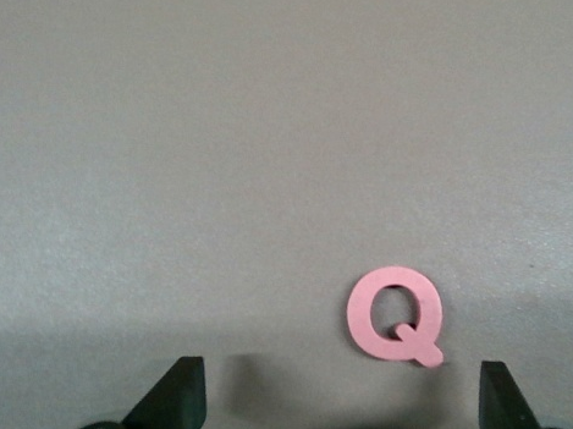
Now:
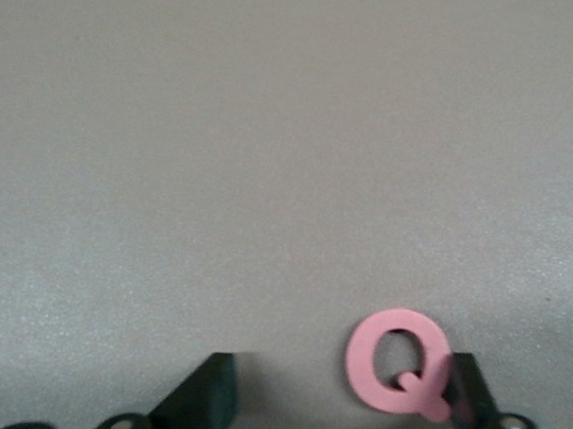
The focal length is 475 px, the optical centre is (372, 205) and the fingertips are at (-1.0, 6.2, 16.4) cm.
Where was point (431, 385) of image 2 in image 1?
[425, 335]
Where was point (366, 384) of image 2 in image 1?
[365, 335]
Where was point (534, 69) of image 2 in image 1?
[539, 46]
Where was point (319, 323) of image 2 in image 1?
[318, 272]
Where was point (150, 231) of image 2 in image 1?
[165, 179]
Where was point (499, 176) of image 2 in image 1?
[495, 148]
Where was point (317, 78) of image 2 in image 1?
[328, 42]
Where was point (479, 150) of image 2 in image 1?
[479, 122]
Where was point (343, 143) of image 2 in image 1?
[350, 107]
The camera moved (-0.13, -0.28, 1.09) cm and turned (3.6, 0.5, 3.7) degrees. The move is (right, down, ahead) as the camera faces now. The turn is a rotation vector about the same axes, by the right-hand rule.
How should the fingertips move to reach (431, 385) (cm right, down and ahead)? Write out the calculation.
Same point in image 1: (425, 335)
Lens distortion: small
With the camera's turn undone = (425, 335) rotated by (-3.6, -0.5, -3.7) degrees = (431, 364)
Shift in y = 364 - 385 = -21 px
Pixels from centre = 364 - 205 = 159 px
Depth = (focal length × move down - pixels from centre × move ahead) / shift = (475 × (-0.28) - 159 × 1.09) / (-21) = (-133 - 173.31) / (-21) = -306.31 / (-21) = 14.6 cm
Right of the camera = (x - centre x) × depth / focal length = (431 - 372) × 14.6 / 475 = 1.8 cm
Down from the camera = (y - centre y) × depth / focal length = (385 - 205) × 14.6 / 475 = 5.5 cm
Offset = (right, down, depth) - fingertips = (1.8, 5.5, 14.6) - (-1.0, 6.2, 16.4) = (2.8, -0.7, -1.8) cm
Between the fingers? maybe
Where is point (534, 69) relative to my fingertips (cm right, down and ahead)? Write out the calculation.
Same point in image 1: (539, 46)
Lens distortion: small
With the camera's turn undone = (539, 46) rotated by (-3.6, -0.5, -3.7) degrees = (522, 69)
Shift in x = 522 - 534 = -12 px
Pixels from centre = 522 - 372 = 150 px
Depth = (focal length × move right - pixels from centre × move ahead) / shift = (475 × (-0.13) - 150 × 1.09) / (-12) = (-61.75 - 163.5) / (-12) = -225.25 / (-12) = 18.8 cm
Right of the camera = (x - centre x) × depth / focal length = (534 - 372) × 18.8 / 475 = 6.4 cm
Down from the camera = (y - centre y) × depth / focal length = (69 - 205) × 18.8 / 475 = -5.4 cm
Offset = (right, down, depth) - fingertips = (6.4, -5.4, 18.8) - (-1.0, 6.2, 16.4) = (7.4, -11.6, 2.4) cm
Between the fingers? no
